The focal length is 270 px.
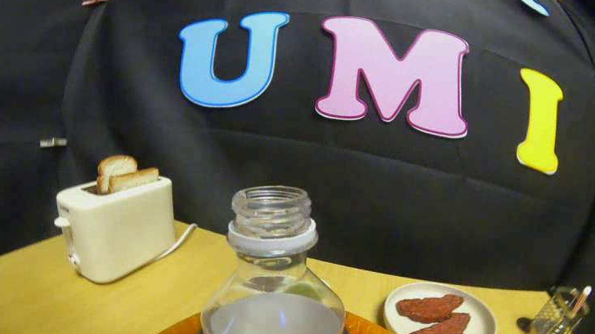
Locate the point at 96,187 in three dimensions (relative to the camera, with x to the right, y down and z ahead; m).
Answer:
(-0.353, 0.028, 0.377)

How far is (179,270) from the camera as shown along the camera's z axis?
40.7 cm

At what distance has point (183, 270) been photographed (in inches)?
16.06

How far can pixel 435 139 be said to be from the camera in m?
0.53

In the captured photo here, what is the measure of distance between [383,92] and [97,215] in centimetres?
59.6

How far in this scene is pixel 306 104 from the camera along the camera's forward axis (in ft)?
1.92

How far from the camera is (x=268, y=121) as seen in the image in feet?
1.99

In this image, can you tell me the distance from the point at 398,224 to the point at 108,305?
59.4 centimetres

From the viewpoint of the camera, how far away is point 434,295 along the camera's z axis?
0.38m

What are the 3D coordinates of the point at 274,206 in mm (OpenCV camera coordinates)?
(-8, 15, 90)

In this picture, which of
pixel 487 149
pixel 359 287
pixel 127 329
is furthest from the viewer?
pixel 487 149

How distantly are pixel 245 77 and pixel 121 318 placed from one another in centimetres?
61.4

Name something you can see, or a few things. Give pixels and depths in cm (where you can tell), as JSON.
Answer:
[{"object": "desk", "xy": [19, 299]}, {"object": "bottle", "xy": [272, 307], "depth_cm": 8.2}]

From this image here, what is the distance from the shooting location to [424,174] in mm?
543

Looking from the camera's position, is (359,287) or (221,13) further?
(221,13)

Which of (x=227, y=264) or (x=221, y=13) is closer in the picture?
(x=227, y=264)

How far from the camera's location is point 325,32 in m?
0.56

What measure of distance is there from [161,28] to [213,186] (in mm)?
605
